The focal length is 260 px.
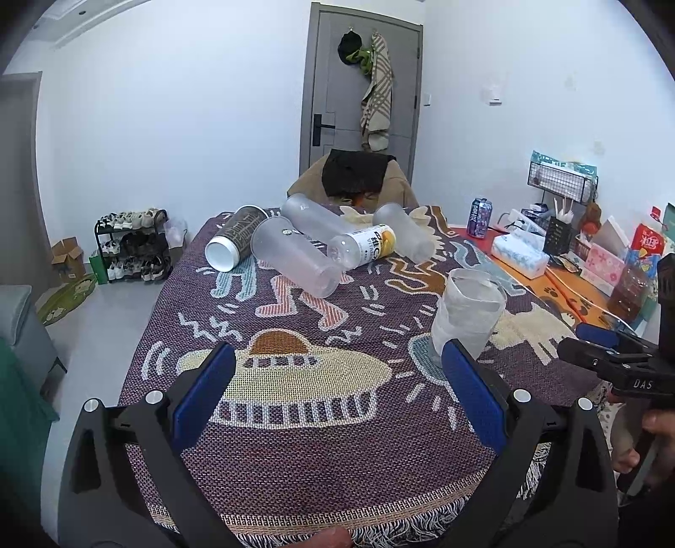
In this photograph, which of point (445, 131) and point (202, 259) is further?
point (445, 131)

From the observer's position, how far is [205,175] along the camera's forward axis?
1625mm

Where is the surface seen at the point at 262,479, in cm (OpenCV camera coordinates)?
(-6.1, 17.0, 15.2)

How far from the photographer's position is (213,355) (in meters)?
0.094

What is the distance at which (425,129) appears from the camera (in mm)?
1680

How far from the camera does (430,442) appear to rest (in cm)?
19.0

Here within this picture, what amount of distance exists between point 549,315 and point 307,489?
0.460m

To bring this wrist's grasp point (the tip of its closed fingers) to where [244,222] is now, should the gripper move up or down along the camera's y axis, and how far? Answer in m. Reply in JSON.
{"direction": "up", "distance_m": 0.123}

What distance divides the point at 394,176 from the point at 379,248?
0.718 metres

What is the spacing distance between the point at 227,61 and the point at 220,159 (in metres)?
0.751

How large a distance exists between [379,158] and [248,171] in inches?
40.97

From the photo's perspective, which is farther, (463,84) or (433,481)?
(463,84)

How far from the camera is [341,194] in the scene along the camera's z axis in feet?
3.851

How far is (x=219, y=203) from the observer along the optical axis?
1755 mm

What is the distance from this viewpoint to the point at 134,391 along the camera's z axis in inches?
7.32

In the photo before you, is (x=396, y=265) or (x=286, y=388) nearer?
(x=286, y=388)

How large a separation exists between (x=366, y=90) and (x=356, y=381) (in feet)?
6.415

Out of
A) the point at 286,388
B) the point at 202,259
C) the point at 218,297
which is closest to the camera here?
the point at 286,388

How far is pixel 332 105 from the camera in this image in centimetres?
158.6

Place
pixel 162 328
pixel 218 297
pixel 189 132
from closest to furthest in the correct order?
pixel 162 328 < pixel 218 297 < pixel 189 132

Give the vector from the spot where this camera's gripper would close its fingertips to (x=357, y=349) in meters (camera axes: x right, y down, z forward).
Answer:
(0.024, 0.059, 0.167)

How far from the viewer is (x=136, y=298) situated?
1.445 m

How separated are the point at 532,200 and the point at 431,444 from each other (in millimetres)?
1170

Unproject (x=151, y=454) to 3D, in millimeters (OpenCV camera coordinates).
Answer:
(-47, 47, 40)

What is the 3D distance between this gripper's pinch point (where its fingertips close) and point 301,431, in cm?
13.5

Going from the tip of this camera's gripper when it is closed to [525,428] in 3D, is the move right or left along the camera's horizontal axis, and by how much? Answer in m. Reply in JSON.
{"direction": "right", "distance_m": 0.054}

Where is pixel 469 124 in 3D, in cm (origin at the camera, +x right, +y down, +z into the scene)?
(78.4, -86.8, 122.2)
